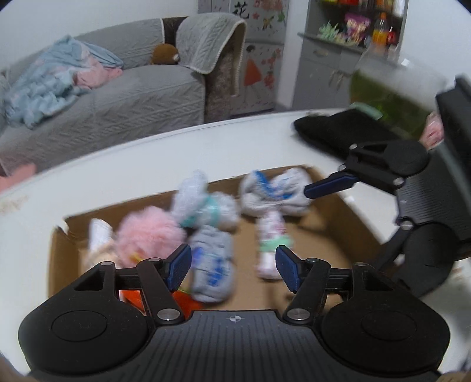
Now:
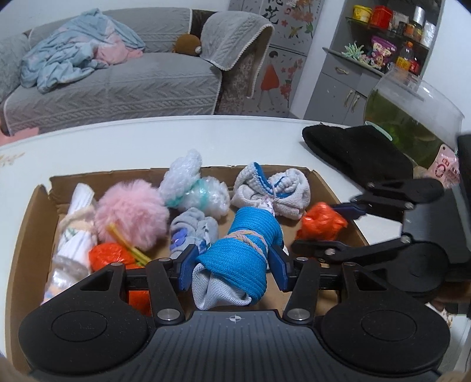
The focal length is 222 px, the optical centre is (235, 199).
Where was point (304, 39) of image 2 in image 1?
[278, 28]
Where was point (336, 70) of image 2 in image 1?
[314, 53]
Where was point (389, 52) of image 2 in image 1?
[364, 27]
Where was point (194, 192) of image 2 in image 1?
[205, 209]
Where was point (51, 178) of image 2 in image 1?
[65, 218]
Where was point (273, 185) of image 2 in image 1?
[277, 188]
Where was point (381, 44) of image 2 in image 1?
[354, 19]
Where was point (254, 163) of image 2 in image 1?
[256, 171]
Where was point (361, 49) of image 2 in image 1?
[336, 28]
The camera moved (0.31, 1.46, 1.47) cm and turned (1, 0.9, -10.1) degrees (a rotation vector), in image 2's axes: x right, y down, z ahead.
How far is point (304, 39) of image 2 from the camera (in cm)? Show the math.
In image 1: (278, 28)
Lens distortion: too large to triangulate
Estimated depth ≈ 121.6 cm
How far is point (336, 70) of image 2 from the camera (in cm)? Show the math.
In image 1: (314, 53)
Lens distortion: too large to triangulate
Estimated depth ≈ 117.0 cm
